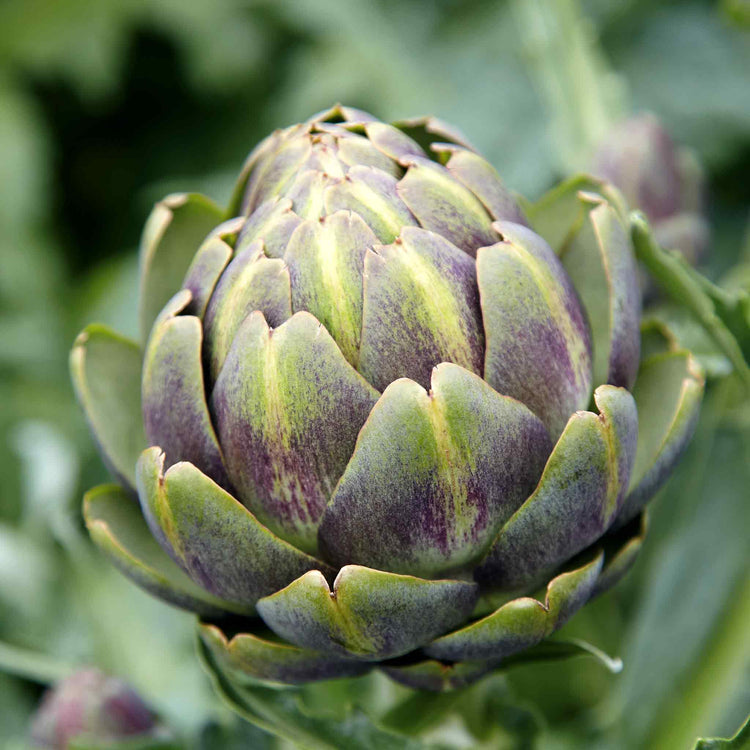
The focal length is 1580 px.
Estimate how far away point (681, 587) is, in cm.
32.9
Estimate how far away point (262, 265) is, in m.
0.258
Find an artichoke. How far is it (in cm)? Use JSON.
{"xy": [381, 406], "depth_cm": 24.2}
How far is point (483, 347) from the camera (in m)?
0.254
